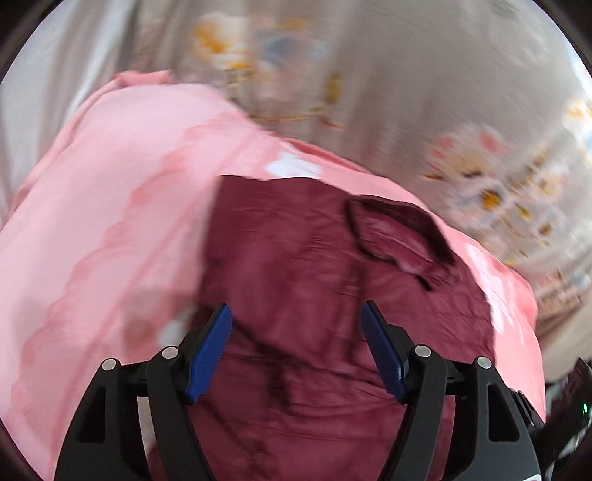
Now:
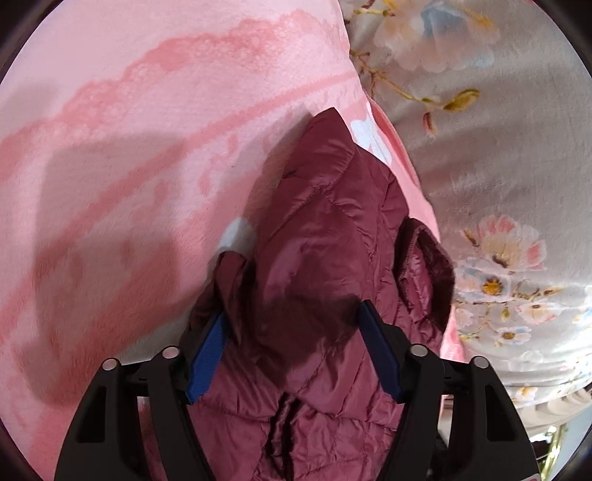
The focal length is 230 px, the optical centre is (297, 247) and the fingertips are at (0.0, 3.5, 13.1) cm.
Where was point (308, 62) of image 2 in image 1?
[210, 155]
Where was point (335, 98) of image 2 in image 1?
[242, 162]
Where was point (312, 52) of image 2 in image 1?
[209, 147]
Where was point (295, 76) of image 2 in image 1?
[206, 170]
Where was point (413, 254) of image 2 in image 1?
[377, 222]
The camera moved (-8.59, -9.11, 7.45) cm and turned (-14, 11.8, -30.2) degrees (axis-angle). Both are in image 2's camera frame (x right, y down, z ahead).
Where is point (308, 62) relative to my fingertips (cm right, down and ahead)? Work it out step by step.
Match in image 1: (210, 155)
Lens distortion: too large to triangulate
Depth ≈ 15.4 cm
Right of the camera ≈ 1.0 cm
Down from the camera ≈ -16.4 cm
Offset = (right, down, depth) - fingertips = (1.0, -16.4, 15.4) - (0.0, 3.5, 13.1) = (1.0, -19.9, 2.3) cm
Between the fingers? no
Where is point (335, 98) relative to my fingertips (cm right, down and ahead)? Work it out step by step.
Match in image 1: (242, 162)
Lens distortion: too large to triangulate
Depth ≈ 20.6 cm
Right of the camera ≈ 4.1 cm
Down from the camera ≈ -16.0 cm
Offset = (right, down, depth) - fingertips = (4.1, -16.0, 20.6) - (0.0, 3.5, 13.1) = (4.1, -19.5, 7.5) cm
Between the fingers? no
